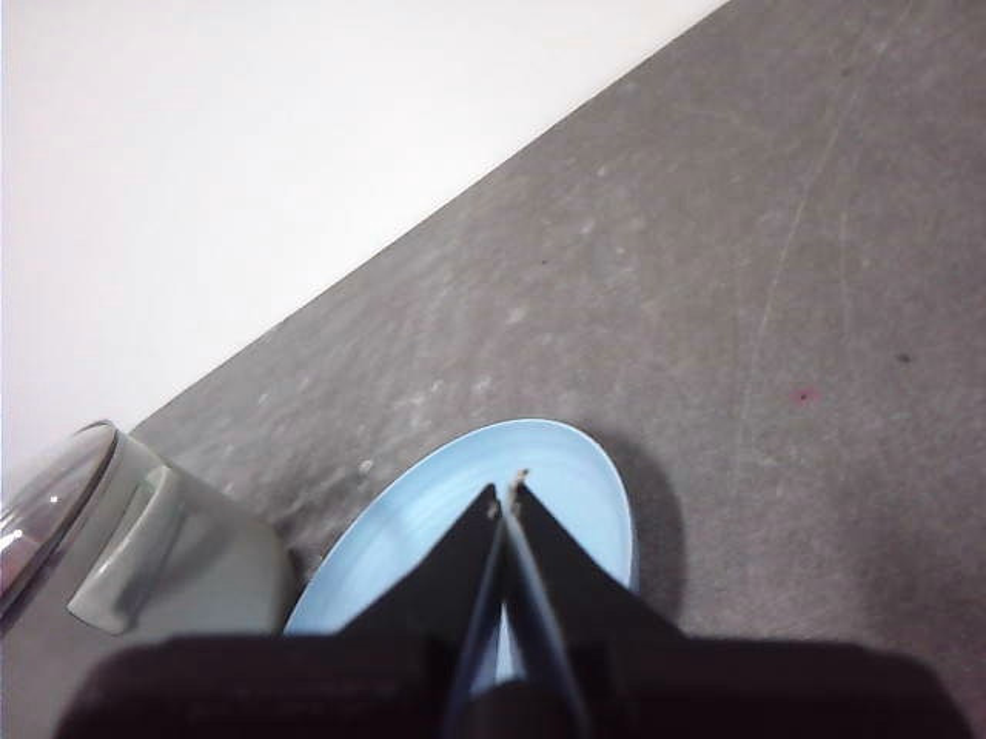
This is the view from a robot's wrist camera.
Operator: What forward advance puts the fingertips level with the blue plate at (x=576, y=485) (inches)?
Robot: 6.1
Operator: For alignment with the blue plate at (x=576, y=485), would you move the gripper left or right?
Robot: right
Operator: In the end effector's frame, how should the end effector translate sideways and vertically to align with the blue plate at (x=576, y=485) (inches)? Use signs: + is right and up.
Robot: [1.3, -3.5]
